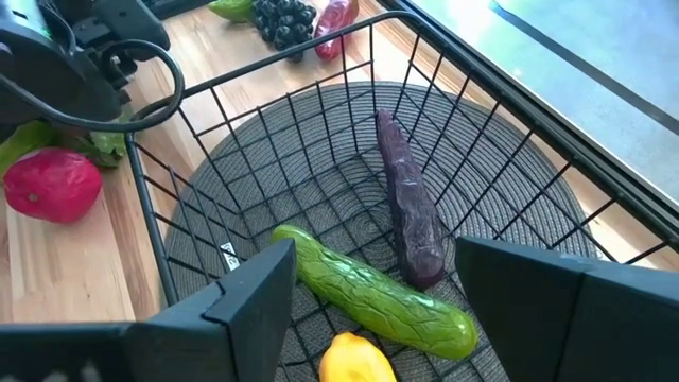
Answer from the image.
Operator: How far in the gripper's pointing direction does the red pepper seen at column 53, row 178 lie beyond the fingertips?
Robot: The red pepper seen at column 53, row 178: 0.181 m.
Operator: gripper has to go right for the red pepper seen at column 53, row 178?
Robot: no
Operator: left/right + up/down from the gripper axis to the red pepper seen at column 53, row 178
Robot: Move the gripper 0.262 m to the left and 0.036 m down.
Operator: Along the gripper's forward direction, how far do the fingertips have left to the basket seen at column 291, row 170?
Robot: Around 0.234 m to go.
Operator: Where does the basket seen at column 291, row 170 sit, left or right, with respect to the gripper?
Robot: I'd say left.
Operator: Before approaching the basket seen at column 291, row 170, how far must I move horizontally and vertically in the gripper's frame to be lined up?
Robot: In the gripper's frame, pointing the fingers straight at the basket seen at column 291, row 170 calls for a shift of 0.065 m to the left and 0.045 m down.
